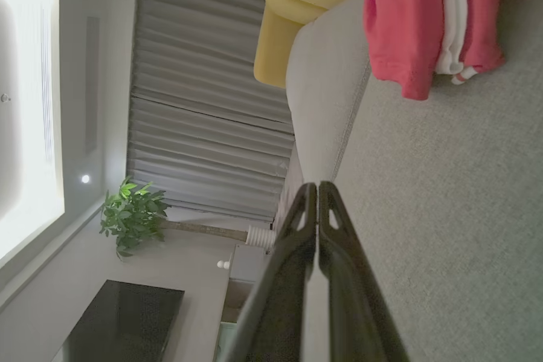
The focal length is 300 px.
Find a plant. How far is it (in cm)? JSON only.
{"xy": [133, 208], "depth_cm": 315.5}
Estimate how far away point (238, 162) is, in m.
3.961
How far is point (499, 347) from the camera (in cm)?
13.5
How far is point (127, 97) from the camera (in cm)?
343.8
